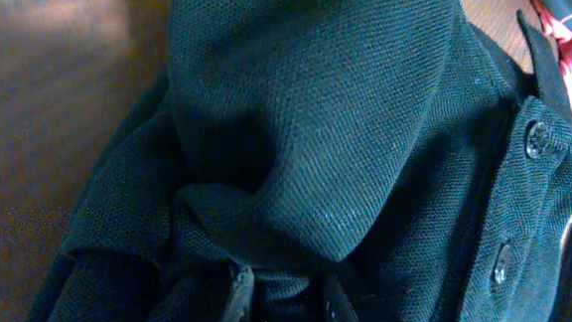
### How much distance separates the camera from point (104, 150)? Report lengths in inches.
3.6 inches.

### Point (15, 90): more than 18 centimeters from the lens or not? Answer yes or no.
No.

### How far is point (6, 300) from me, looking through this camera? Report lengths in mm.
80 millimeters.

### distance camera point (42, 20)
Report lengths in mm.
83 millimeters.

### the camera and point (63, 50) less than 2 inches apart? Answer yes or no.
No.

